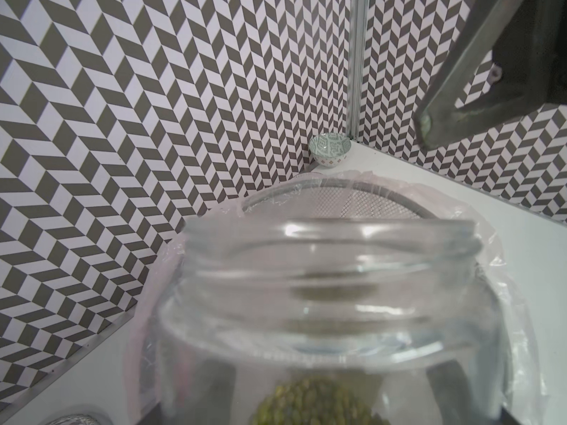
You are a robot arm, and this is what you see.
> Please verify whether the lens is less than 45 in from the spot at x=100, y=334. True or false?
True
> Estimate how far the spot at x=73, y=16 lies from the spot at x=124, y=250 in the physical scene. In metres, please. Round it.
About 0.31 m
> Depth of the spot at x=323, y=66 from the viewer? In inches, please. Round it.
About 24 in
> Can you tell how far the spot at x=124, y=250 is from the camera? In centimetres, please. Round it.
About 46 cm
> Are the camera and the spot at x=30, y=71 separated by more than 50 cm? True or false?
False
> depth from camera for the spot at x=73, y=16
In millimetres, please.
About 306 mm
